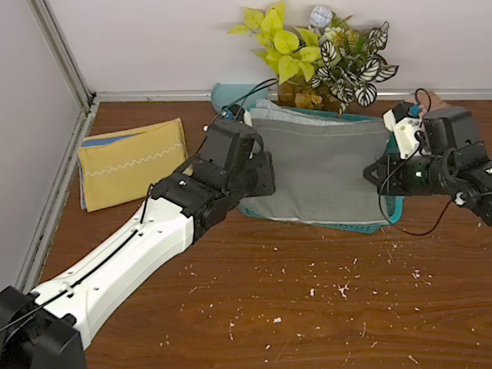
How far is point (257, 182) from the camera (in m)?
0.757
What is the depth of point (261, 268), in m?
0.938
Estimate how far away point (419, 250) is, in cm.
95.4
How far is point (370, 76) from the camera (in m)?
0.956
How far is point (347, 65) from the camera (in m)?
0.952
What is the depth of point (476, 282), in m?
0.911
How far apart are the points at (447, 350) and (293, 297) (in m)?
0.283
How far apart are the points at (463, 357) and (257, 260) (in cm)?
40.7
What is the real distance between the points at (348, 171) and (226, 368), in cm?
39.8
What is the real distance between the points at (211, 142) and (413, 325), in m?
0.524
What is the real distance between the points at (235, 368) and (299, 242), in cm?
26.0
